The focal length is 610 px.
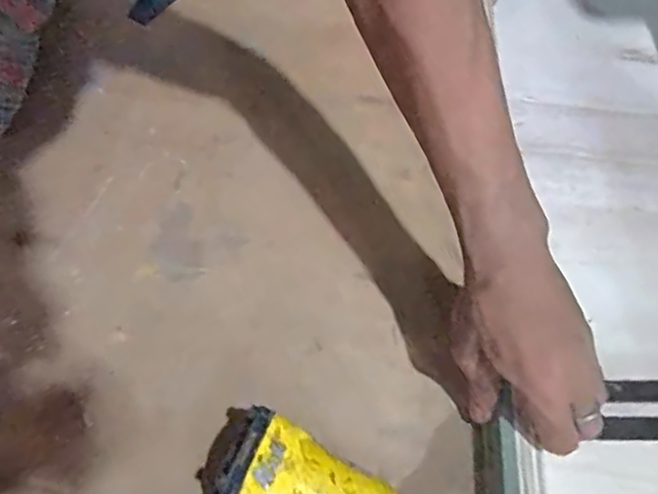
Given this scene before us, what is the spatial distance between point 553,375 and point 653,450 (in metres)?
0.139

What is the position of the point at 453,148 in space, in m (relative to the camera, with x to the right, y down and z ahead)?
(0.073, -0.059, 0.361)

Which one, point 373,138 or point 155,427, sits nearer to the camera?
point 155,427

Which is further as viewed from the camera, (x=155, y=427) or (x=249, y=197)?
(x=249, y=197)

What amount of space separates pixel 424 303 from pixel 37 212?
1.101 feet

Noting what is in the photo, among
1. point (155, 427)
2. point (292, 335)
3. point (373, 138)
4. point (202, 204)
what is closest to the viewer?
point (155, 427)

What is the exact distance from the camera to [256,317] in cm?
49.0

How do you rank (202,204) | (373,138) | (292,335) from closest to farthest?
1. (292,335)
2. (202,204)
3. (373,138)

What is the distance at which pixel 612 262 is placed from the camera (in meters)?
0.547

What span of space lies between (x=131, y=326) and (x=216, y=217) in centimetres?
12.2

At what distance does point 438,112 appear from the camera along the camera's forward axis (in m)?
0.357

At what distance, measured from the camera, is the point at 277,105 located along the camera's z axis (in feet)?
2.040

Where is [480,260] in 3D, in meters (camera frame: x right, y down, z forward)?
(0.090, 0.007, 0.375)

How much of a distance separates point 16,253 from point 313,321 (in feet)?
0.815

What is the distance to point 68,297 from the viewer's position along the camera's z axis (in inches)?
18.58

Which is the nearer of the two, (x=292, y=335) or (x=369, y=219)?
(x=292, y=335)

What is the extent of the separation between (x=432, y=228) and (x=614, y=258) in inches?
6.22

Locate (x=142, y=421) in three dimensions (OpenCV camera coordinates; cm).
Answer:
(-13.2, 12.2, 43.1)

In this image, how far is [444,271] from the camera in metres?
0.529

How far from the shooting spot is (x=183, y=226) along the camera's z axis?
1.718 feet

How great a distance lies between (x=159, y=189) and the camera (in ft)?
1.778

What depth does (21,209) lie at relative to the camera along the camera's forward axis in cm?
51.2

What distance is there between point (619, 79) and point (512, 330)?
46.4 centimetres
